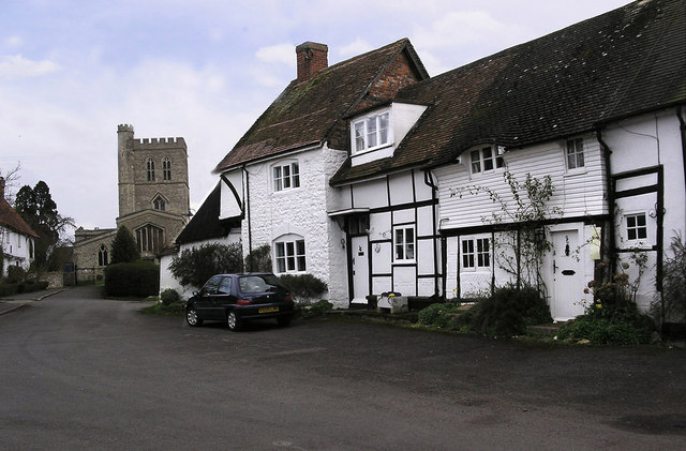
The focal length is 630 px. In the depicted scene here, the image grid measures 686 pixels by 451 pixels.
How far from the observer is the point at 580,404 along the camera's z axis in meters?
7.91

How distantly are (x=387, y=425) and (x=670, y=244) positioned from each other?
785 centimetres

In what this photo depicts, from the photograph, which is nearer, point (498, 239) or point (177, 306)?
point (498, 239)

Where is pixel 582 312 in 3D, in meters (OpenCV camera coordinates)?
(5.14, 1.86, 13.49)

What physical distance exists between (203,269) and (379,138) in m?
10.2

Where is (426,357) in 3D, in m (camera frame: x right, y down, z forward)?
(1.55, 2.46, 11.72)

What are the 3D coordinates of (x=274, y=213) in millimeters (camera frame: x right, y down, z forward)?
(-2460, -426, 22734)

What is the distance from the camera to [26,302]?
112 feet

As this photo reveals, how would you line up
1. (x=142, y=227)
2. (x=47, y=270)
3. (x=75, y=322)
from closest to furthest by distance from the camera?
(x=75, y=322) < (x=47, y=270) < (x=142, y=227)

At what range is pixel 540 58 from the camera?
1745 centimetres

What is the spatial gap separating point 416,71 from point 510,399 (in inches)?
705

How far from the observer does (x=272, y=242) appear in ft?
75.2

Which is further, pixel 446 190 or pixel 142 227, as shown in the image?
pixel 142 227

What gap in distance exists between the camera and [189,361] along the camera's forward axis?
1209 cm

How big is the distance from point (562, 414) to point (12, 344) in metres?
13.6

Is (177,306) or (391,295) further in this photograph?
(177,306)

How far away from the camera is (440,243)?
17.3m

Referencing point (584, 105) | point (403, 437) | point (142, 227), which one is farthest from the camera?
point (142, 227)

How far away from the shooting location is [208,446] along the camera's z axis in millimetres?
6289

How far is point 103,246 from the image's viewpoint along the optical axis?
71.7 m

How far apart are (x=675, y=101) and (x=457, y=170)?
19.0ft

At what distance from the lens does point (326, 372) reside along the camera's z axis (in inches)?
418

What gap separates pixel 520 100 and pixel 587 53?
202 cm
